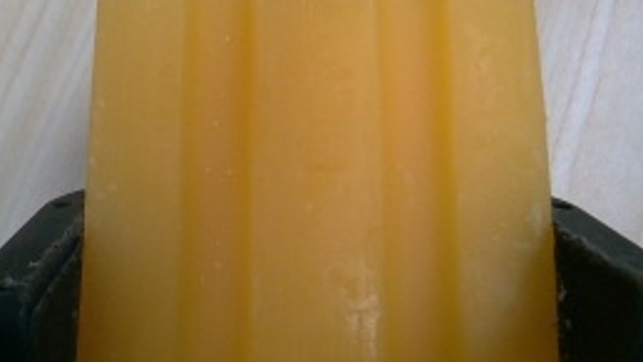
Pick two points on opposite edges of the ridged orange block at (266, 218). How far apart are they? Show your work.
True size: about 6.7 cm
Endpoints: (88, 218), (549, 218)
Size in pixels = 549 - 88 = 461 px
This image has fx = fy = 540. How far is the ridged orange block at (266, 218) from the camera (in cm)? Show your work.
Depth = focal length * true size / size in pixels = 540 * 6.7 / 461 = 7.8 cm
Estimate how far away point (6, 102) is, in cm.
14.1
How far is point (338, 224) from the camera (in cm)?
7.6
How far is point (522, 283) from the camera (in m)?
0.08
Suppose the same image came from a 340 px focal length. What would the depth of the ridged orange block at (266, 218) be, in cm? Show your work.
Depth = focal length * true size / size in pixels = 340 * 6.7 / 461 = 4.9 cm
